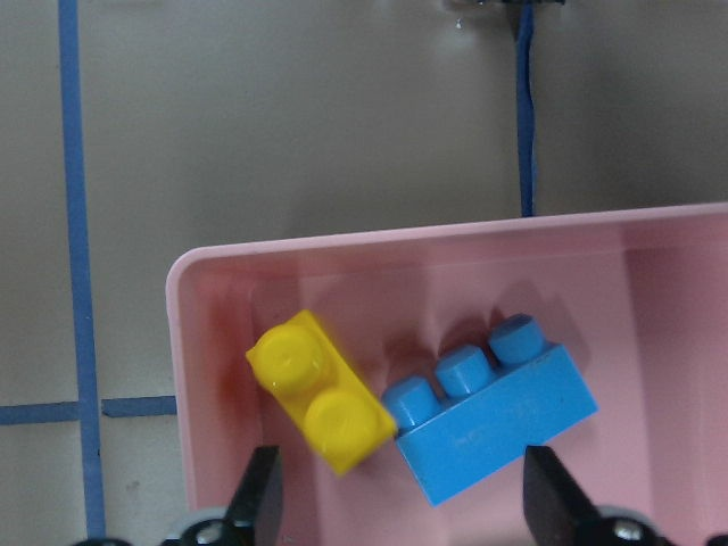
The camera is separated from point [498, 505] by 29.1 cm.
The z-distance from the camera to point [604, 279] is 29.4 cm.
The distance between the lens and point [446, 211] is 29.4 cm.
